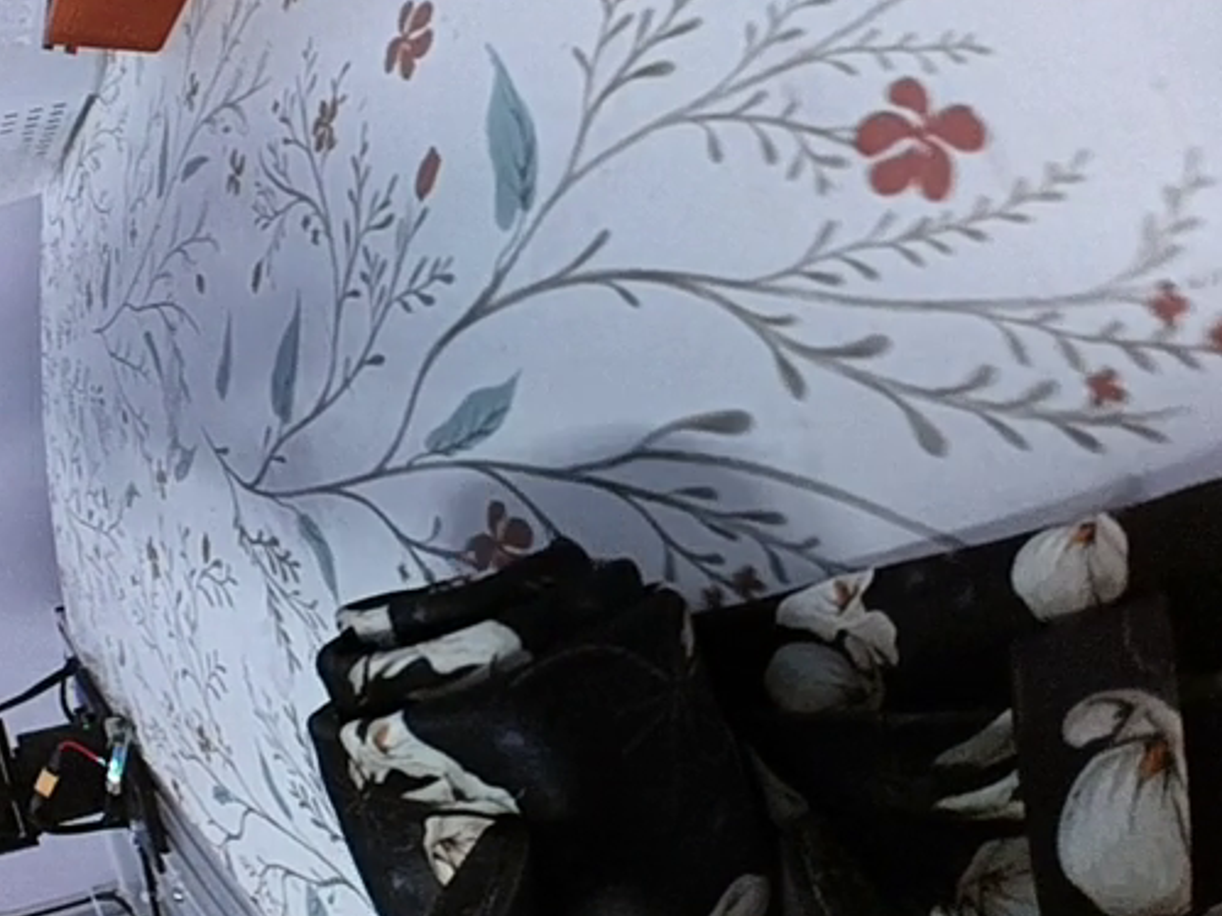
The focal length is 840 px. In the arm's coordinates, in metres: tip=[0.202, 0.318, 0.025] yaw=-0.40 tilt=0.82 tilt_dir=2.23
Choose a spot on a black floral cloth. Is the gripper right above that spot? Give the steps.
Black floral cloth: at (1108, 753)
Where the gripper would land: (657, 855)
Gap right in the picture ≈ 0.051 m
Gap up in the picture ≈ 0.029 m
Picture right, in the arm's axes = (cos(yaw), sin(yaw)) = (cos(-0.40), sin(-0.40)) = (0.921, -0.389)
Picture up, in the arm's axes = (-sin(yaw), cos(yaw)) = (0.389, 0.921)
Move = gap right × picture right + gap up × picture up = 0.051 × (0.921, -0.389) + 0.029 × (0.389, 0.921) = (0.058, 0.007) m
Goal = tip + move = (0.202, 0.318) + (0.058, 0.007) = (0.260, 0.325) m
Distance to move = √(0.058² + 0.007²) = 0.058 m
Lined up (within 0.02 m)? 0.058 ≥ 0.02, so no
